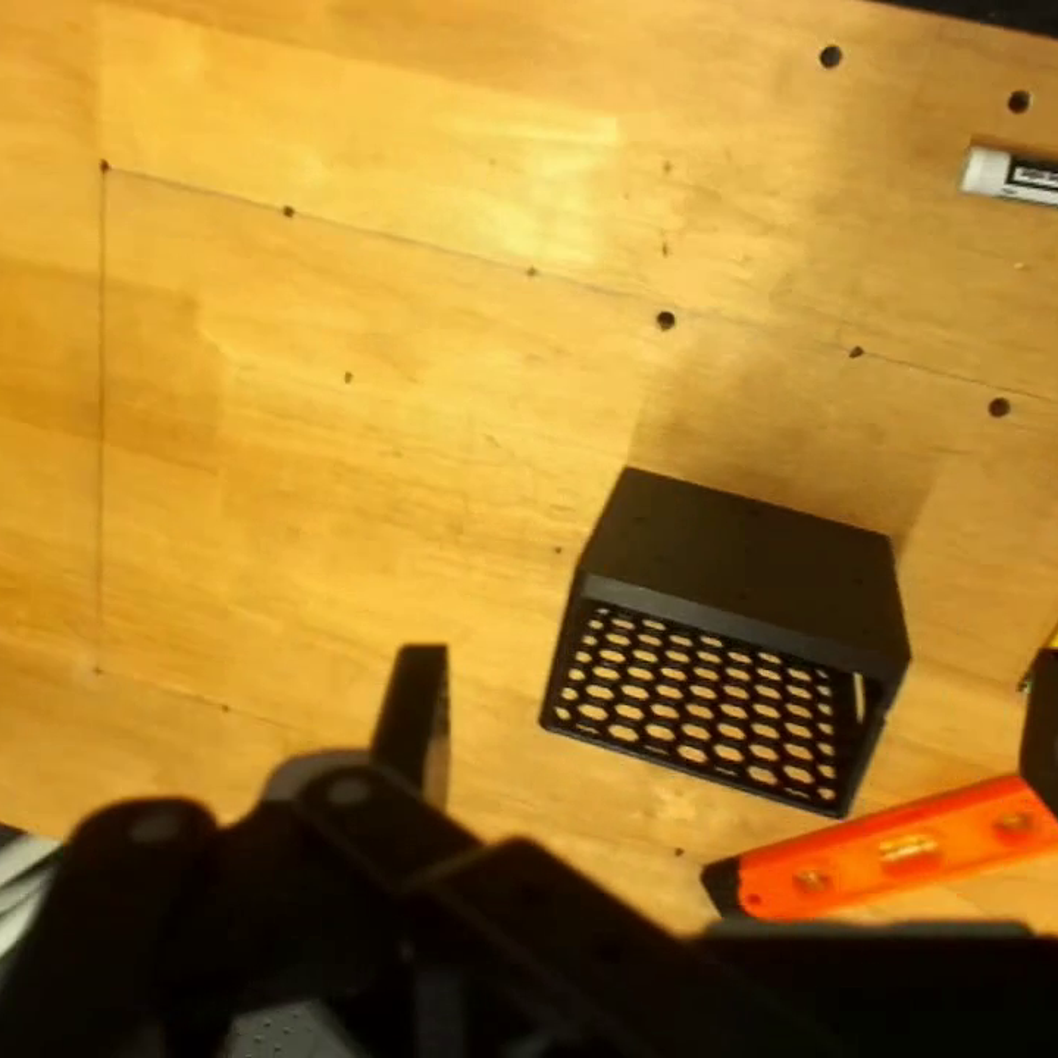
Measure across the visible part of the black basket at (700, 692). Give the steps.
Actual span ≈ 13.1 cm
Edges: (571, 594), (896, 687)
Apparent span = √((896 - 571)² + (687 - 594)²) = 338 px
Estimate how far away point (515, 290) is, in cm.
53.0
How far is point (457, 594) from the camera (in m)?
0.60
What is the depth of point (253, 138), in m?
0.53
